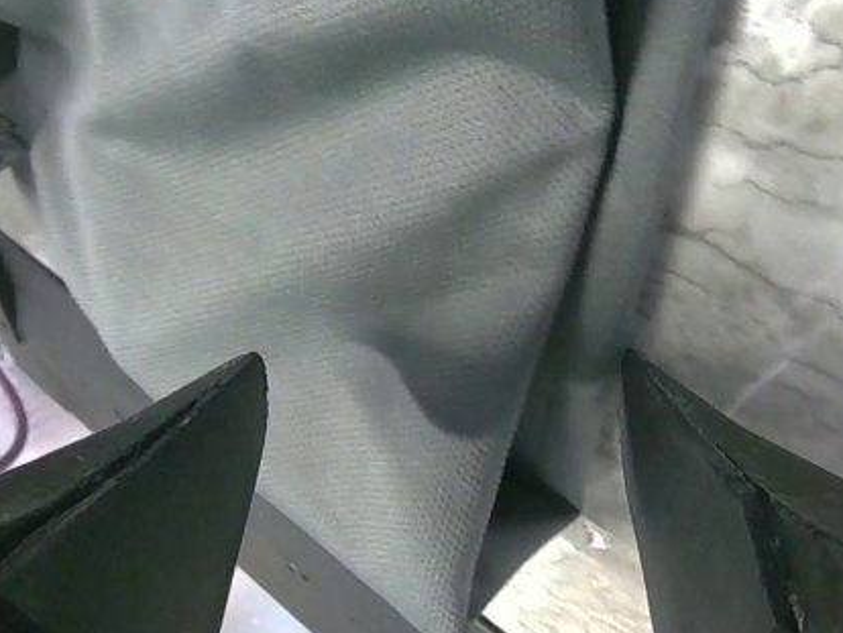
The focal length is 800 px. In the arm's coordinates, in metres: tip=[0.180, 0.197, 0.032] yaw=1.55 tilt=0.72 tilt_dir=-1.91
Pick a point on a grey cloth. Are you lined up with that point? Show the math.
Grey cloth: at (314, 90)
Where the gripper would land if lowered vertically: (439, 373)
Error right in the image: about -0.029 m
Error up in the image: about 0.046 m
Image right, in the arm's axes = (cos(yaw), sin(yaw)) = (cos(1.55), sin(1.55)) = (0.021, 1.000)
Image up, in the arm's axes = (-sin(yaw), cos(yaw)) = (-1.000, 0.021)
Move = error right * image right + error up * image up = -0.029 * (0.021, 1.000) + 0.046 * (-1.000, 0.021) = (-0.047, -0.028) m
Target = tip + move = (0.180, 0.197) + (-0.047, -0.028) = (0.133, 0.169) m
Length of the move = sqrt((-0.047)^2 + (-0.028)^2) = 0.055 m
Lined up (within 0.02 m)? 0.055 >= 0.02, so no
